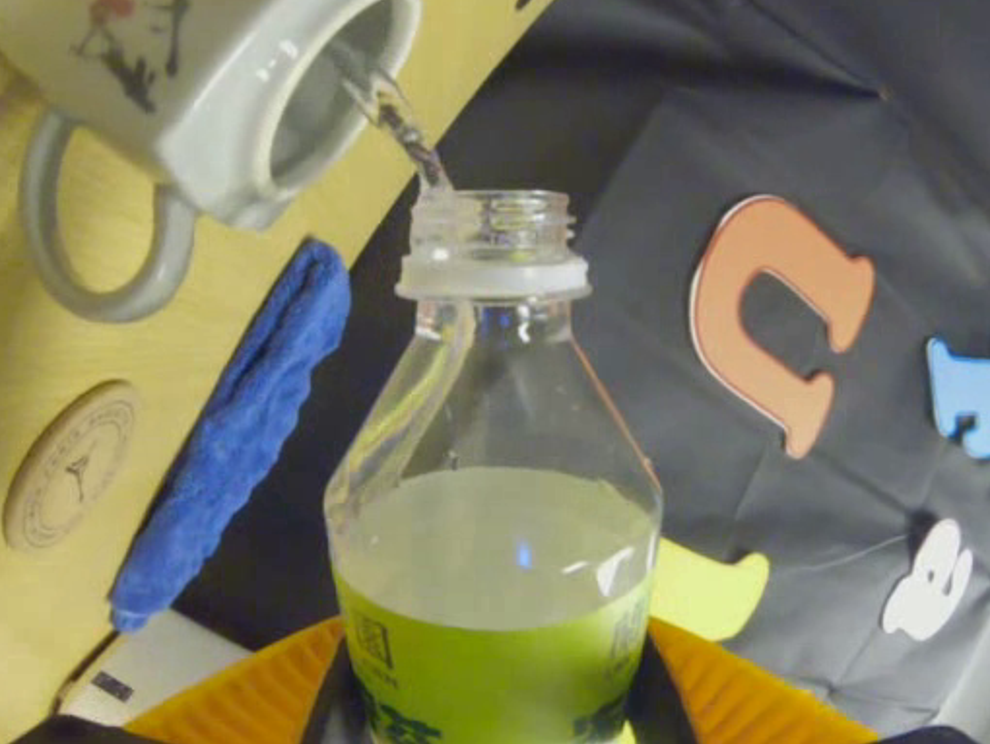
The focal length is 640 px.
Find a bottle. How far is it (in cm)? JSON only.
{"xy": [492, 500], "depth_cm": 9.4}
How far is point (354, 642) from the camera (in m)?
0.105
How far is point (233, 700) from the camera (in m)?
0.092
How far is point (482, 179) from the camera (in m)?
0.684
